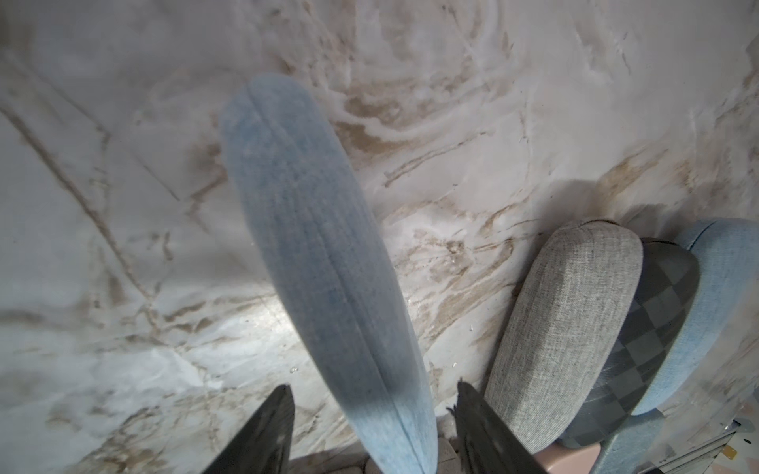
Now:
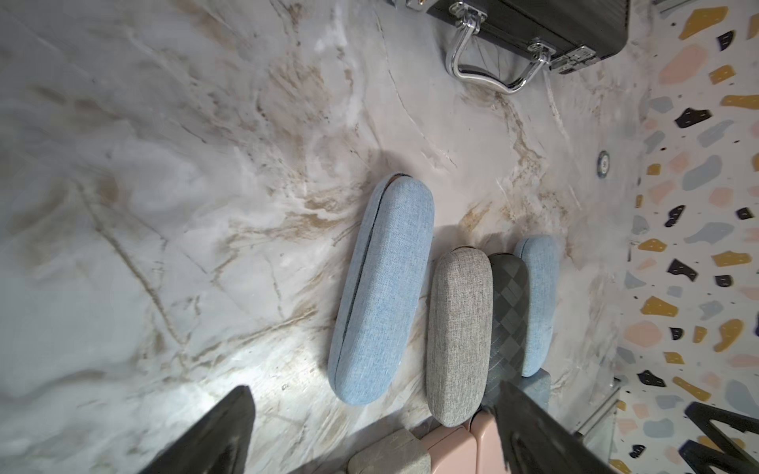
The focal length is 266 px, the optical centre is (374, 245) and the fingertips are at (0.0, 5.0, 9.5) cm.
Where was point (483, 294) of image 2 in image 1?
[618, 305]
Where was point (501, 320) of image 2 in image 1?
[628, 344]
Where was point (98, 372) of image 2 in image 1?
[34, 315]
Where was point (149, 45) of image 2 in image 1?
out of view
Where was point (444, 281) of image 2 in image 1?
[556, 272]
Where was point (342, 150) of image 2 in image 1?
[427, 4]
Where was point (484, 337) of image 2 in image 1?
[595, 366]
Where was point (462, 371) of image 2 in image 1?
[547, 404]
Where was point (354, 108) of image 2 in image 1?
out of view
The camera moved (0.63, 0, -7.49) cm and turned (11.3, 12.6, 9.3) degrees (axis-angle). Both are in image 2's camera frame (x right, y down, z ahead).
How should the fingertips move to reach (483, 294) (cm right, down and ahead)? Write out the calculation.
Same point in image 1: (618, 305)
Lens distortion: small
Without the rotation = (618, 305) rotated by (-11.3, -12.6, -9.3) degrees = (545, 316)
Disparity in x = 545 - 483 = 62 px
Pixels from centre = 545 - 374 = 171 px
Depth = (focal length * move right - pixels from centre * move ahead) / disparity = (266 * 0.63 - 171 * (-7.49)) / 62 = (167.58 - (-1280.79)) / 62 = 1448.37 / 62 = 23.4 cm
Right of the camera ≈ 9.6 cm
Down from the camera ≈ 4.0 cm
Offset = (right, down, depth) - fingertips = (9.6, 4.0, 23.4) - (0.0, 5.0, 9.5) = (9.6, -1.0, 13.9) cm
Would closing now pinch that exact spot? no
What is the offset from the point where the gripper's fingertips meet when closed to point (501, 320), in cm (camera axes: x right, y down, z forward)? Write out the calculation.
Same point in image 1: (628, 344)
Lens distortion: small
Without the rotation = (628, 344) rotated by (-11.3, -12.6, -9.3) degrees = (562, 350)
Disparity in x = 562 - 501 = 61 px
Pixels from centre = 562 - 374 = 188 px
Depth = (focal length * move right - pixels from centre * move ahead) / disparity = (266 * 0.63 - 188 * (-7.49)) / 61 = (167.58 - (-1408.12)) / 61 = 1575.7 / 61 = 25.8 cm
Right of the camera ≈ 12.4 cm
Down from the camera ≈ 6.8 cm
Offset = (right, down, depth) - fingertips = (12.4, 6.8, 25.8) - (0.0, 5.0, 9.5) = (12.4, 1.8, 16.3) cm
Would closing now pinch that exact spot? no
